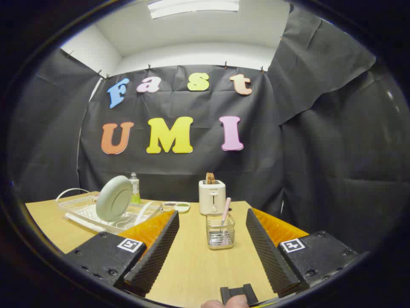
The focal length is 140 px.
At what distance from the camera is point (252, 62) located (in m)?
1.14

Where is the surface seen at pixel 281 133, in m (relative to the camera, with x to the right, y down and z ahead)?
(0.620, -0.200, 0.987)

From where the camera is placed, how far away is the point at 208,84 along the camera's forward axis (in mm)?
1058

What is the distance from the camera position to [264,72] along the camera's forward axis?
1068 millimetres

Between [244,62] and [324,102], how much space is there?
108.6 centimetres

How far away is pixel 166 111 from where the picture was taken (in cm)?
100.9

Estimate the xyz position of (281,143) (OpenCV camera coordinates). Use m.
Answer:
(0.606, -0.104, 0.973)

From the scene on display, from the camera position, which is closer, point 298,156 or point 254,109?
point 298,156

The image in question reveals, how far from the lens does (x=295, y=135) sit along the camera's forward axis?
80.1 centimetres

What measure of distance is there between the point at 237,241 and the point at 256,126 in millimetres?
944

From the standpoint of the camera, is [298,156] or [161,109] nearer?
[298,156]

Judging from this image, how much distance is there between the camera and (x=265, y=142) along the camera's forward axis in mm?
985

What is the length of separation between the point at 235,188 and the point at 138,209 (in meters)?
0.69

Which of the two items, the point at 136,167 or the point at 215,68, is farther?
the point at 215,68

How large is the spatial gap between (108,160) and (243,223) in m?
1.06

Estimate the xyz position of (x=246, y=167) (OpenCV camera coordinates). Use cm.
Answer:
(30.2, 10.9, 98.0)

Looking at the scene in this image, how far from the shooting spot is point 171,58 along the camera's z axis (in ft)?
3.78

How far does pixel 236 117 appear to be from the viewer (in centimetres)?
102.2

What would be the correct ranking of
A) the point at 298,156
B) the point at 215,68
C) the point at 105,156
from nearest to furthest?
the point at 298,156
the point at 105,156
the point at 215,68

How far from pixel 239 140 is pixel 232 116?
0.739 ft

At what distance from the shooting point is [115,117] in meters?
0.97

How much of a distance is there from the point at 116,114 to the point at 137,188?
0.79m

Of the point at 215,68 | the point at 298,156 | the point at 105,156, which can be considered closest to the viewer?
the point at 298,156
